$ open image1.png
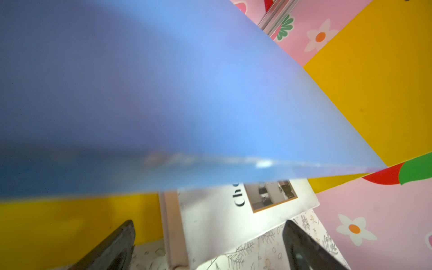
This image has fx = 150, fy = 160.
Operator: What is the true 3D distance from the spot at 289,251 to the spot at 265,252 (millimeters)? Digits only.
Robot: 139
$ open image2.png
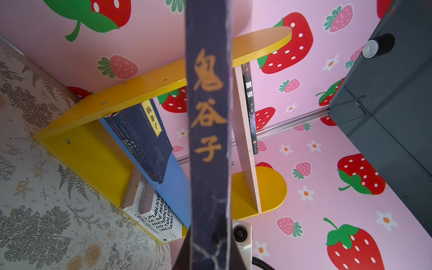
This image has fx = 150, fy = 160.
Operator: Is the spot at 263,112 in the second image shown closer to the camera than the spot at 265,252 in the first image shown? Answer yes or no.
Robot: No
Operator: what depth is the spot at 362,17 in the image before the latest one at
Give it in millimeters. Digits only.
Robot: 235
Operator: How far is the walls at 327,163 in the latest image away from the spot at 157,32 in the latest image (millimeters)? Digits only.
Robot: 833
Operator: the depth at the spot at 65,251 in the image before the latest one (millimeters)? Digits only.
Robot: 97
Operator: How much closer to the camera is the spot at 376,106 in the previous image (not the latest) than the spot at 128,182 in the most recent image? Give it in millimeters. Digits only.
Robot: 287
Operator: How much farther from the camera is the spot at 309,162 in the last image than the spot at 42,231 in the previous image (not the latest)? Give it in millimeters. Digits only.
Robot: 631
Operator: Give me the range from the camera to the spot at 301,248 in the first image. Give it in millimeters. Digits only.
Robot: 75
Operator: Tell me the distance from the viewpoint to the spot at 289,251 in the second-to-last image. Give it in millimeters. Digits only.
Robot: 86
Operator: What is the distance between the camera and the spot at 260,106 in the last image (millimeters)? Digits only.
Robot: 687
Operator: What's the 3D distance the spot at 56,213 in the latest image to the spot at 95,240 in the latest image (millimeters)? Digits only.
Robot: 105
